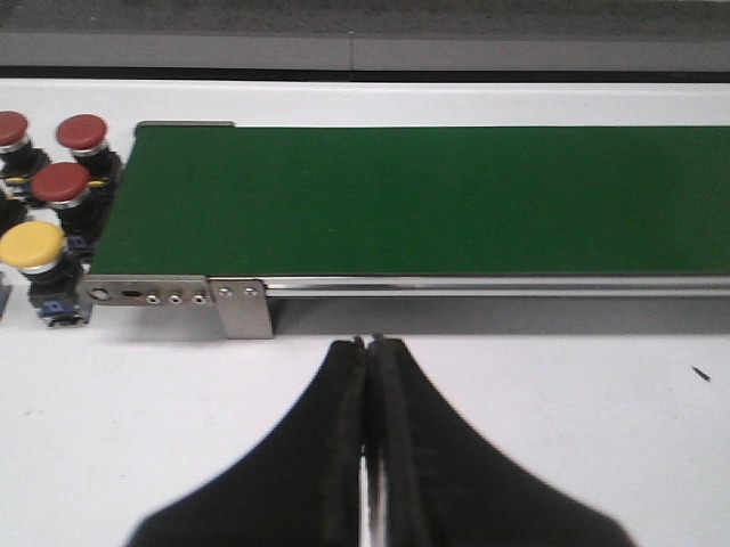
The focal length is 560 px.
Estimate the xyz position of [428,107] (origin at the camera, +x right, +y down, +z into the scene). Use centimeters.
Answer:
(6.4, -14.5, 57.7)

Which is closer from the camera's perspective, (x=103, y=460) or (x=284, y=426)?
(x=284, y=426)

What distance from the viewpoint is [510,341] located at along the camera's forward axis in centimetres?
40.4

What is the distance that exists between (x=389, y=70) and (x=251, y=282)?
347 millimetres

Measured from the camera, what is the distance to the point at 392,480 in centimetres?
7.3

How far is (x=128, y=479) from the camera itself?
336 mm

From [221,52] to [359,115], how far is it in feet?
0.52

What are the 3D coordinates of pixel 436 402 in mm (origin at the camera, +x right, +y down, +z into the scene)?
(11, 25, 90)

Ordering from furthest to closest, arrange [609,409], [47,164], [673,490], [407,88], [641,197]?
[407,88] > [47,164] > [641,197] > [609,409] > [673,490]

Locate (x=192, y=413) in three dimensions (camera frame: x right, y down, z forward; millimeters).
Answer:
(-112, 107, 364)

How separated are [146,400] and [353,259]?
0.16 metres

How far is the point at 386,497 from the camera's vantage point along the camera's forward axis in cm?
7.6

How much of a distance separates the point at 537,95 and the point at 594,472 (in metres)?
0.39

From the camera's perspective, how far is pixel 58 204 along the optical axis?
38.9cm

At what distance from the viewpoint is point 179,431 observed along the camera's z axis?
35.6 centimetres

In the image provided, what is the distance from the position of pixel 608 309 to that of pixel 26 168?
0.47 meters

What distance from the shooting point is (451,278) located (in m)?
0.35

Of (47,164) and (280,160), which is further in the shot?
(47,164)

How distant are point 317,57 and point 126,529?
18.04 inches

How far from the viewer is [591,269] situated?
357mm

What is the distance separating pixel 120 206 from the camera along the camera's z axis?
1.264 feet

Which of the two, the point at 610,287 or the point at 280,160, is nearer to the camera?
the point at 610,287

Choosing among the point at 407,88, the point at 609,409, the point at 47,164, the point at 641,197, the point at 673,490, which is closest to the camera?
the point at 673,490
